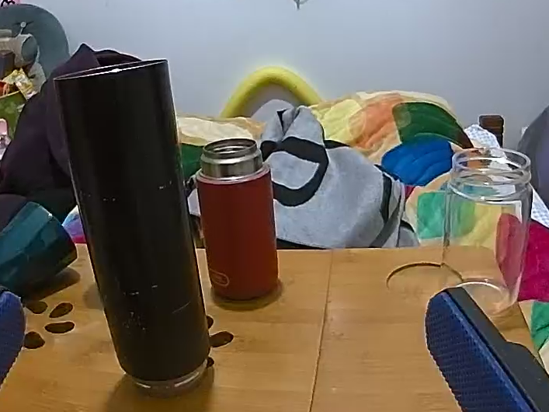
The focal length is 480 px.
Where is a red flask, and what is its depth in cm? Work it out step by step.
Position in the image: (238, 218)
Opposite edges: (226, 139), (250, 302)
Span in pixels = √((250 − 226)² + (302 − 139)²) = 165 px
Actual span ≈ 13.8 cm
Distance from the camera = focal length × actual span / span in pixels = 480 × 13.8 / 165 = 40.1 cm
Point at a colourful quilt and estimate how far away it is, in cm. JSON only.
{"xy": [387, 148], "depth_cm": 96.6}
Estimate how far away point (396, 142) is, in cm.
95.8
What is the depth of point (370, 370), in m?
0.293
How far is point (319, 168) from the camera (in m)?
0.715
